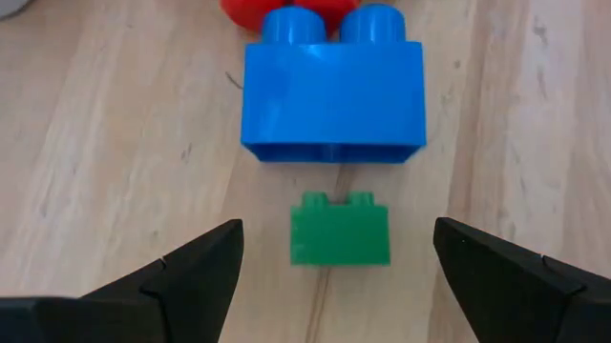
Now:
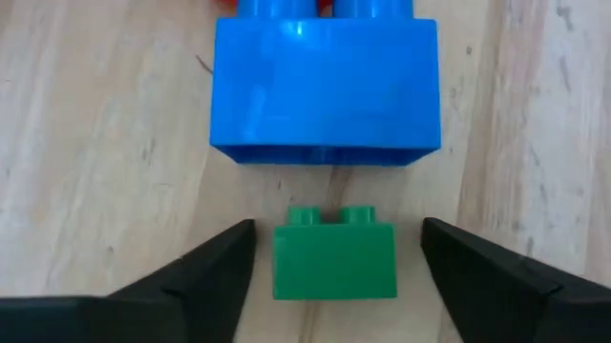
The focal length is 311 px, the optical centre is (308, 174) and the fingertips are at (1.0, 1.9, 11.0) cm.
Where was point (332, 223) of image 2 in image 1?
[338, 205]
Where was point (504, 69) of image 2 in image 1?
[488, 79]
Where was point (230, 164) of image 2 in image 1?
[254, 162]
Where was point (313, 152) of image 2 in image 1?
[323, 151]
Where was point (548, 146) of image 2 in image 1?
[527, 145]
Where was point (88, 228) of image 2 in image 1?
[137, 216]
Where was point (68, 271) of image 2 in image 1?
[120, 251]
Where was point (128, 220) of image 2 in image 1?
[170, 209]
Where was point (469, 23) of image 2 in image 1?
[457, 42]
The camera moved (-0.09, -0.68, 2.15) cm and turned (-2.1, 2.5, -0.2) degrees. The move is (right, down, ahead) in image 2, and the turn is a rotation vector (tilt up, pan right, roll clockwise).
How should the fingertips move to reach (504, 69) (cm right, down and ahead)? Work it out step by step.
Match in image 1: (488, 79)
Lens distortion: small
Without the rotation = (488, 79) rotated by (2.1, -2.5, 0.2) degrees = (473, 69)
Parallax in x = 473 − 504 = -31 px
Pixels from centre = 473 − 308 = 165 px
Depth = (focal length × move right − pixels from centre × move ahead) / parallax = (311 × (-0.09) − 165 × 2.15) / (-31) = (-27.99 − 354.75) / (-31) = -382.74 / (-31) = 12.3 cm
Right of the camera ≈ 7.9 cm
Down from the camera ≈ -4.3 cm
From the fingertips = (right, down, depth) − fingertips = (7.9, -4.3, 12.3) − (1.0, 1.9, 11.0) = (6.9, -6.2, 1.3) cm
Between the fingers? no
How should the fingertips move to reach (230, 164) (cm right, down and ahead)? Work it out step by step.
Match in image 1: (254, 162)
Lens distortion: small
Without the rotation = (254, 162) rotated by (2.1, -2.5, 0.2) degrees = (240, 150)
Parallax in y = 150 − 164 = -14 px
Pixels from centre = 150 − 174 = -24 px
Depth = (focal length × move down − pixels from centre × move ahead) / parallax = (311 × (-0.68) − (-24) × 2.15) / (-14) = (-211.48 − (-51.6)) / (-14) = -159.88 / (-14) = 11.4 cm
Right of the camera = (x − centre x) × depth / focal length = (230 − 308) × 11.4 / 311 = -2.9 cm
Down from the camera = (y − centre y) × depth / focal length = (164 − 174) × 11.4 / 311 = -0.4 cm
From the fingertips = (right, down, depth) − fingertips = (-2.9, -0.4, 11.4) − (1.0, 1.9, 11.0) = (-3.9, -2.3, 0.4) cm
Between the fingers? no
